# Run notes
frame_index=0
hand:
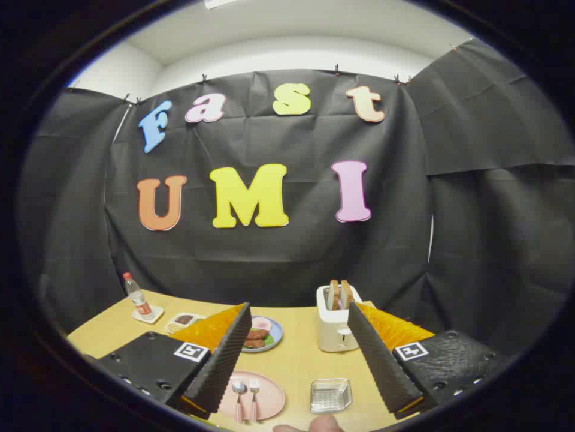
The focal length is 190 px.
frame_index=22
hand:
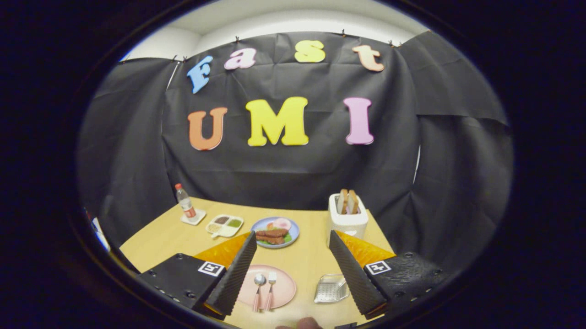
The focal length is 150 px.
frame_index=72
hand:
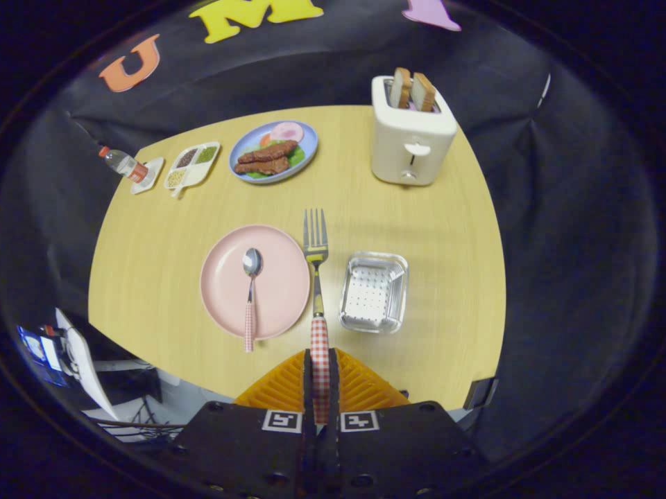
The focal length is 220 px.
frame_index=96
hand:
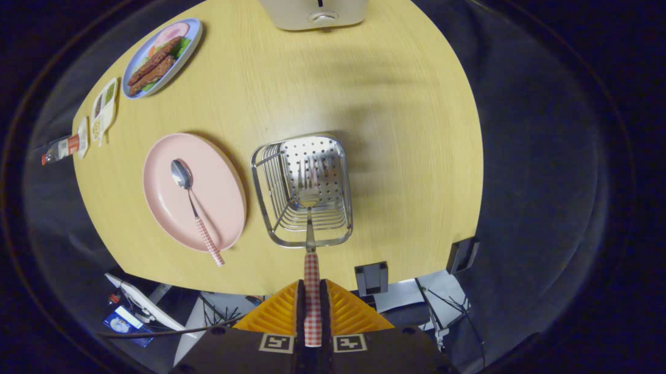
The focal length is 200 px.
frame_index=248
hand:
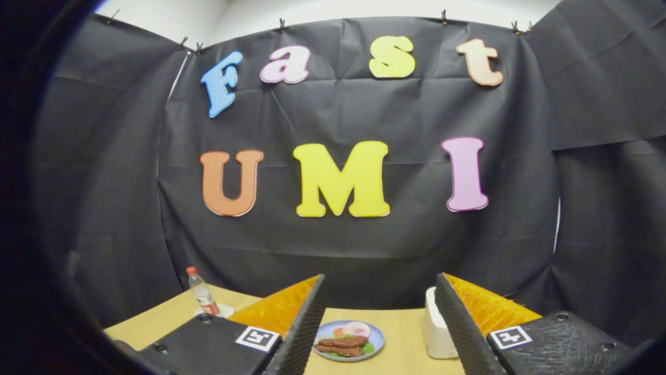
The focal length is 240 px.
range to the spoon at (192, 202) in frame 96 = 23.7 cm
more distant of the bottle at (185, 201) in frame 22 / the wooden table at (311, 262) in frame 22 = The bottle
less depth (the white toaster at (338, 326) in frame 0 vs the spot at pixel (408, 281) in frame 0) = The white toaster at (338, 326) in frame 0
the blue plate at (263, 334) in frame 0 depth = 47.1 cm
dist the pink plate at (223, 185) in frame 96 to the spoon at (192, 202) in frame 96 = 6.7 cm
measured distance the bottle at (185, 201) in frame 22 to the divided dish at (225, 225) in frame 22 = 22.3 cm
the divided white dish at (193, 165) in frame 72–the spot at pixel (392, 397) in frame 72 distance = 61.6 cm
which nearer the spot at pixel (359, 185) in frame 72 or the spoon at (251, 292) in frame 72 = The spoon at (251, 292) in frame 72
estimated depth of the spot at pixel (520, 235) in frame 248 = 67.1 cm
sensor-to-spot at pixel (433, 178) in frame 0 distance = 70.5 cm
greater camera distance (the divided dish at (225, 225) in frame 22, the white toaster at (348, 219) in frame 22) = The divided dish
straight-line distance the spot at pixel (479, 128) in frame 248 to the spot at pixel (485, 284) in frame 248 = 71.3 cm
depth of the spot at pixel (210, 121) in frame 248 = 98.1 cm
